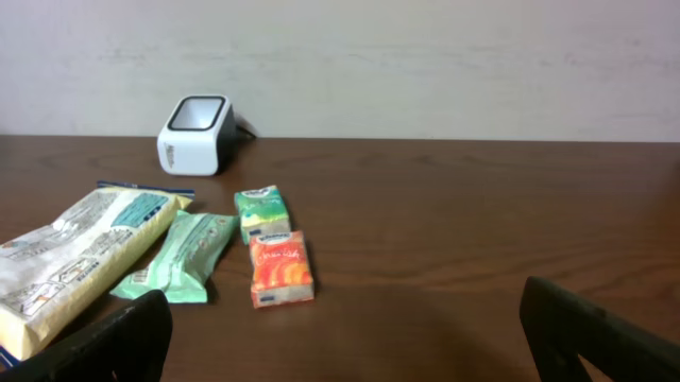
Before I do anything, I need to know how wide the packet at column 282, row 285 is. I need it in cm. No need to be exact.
Best guess: 5 cm.

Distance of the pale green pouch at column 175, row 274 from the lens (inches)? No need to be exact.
The pale green pouch at column 175, row 274 sits about 11 in away.

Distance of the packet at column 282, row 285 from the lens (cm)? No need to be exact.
Close to 29 cm.

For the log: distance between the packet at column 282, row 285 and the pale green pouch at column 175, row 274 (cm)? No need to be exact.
The distance is about 9 cm.

